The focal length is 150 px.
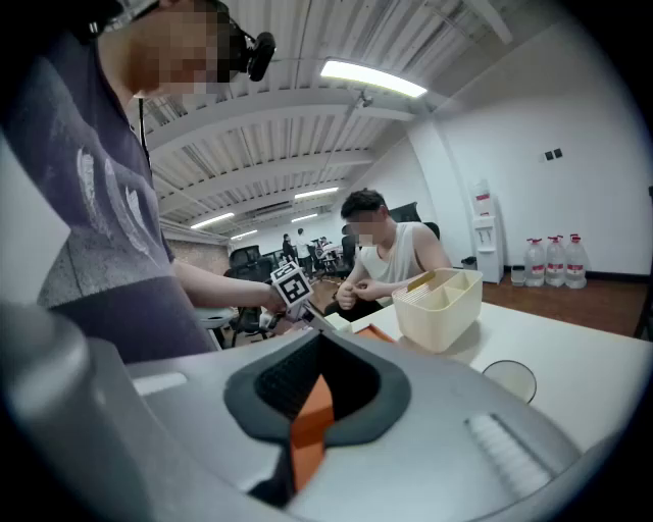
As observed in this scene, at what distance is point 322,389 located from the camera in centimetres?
28.2

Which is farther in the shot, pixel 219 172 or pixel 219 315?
pixel 219 172

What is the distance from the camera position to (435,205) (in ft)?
7.030

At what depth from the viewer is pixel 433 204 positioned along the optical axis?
2172 mm

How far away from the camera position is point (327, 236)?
476.7 centimetres

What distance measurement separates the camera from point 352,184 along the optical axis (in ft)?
14.255

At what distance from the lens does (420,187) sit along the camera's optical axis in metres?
2.393

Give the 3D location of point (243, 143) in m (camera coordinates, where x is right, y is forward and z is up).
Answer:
(-1.483, 2.147, 2.045)

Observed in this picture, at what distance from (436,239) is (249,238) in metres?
4.973

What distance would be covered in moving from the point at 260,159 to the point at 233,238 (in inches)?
109.50

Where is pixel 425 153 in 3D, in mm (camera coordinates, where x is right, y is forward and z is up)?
(1578, 1934, 1689)

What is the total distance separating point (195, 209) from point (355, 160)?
445.6cm

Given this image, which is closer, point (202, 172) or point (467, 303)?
point (467, 303)

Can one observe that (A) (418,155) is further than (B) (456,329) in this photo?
Yes

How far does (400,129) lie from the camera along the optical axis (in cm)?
226.7

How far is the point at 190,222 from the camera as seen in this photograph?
3.794 m

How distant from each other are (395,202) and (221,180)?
151.77 inches

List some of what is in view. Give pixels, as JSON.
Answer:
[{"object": "orange strip", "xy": [311, 418]}]
